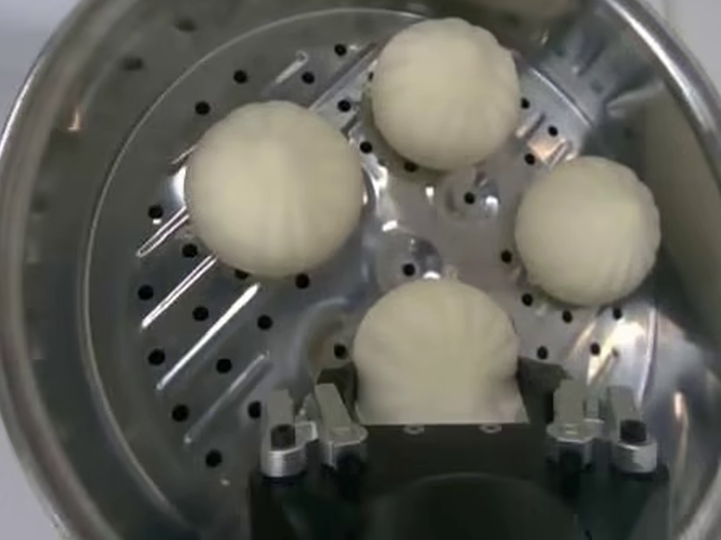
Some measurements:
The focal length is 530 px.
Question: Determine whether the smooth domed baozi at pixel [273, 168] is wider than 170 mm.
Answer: No.

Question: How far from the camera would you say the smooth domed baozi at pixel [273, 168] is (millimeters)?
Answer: 201

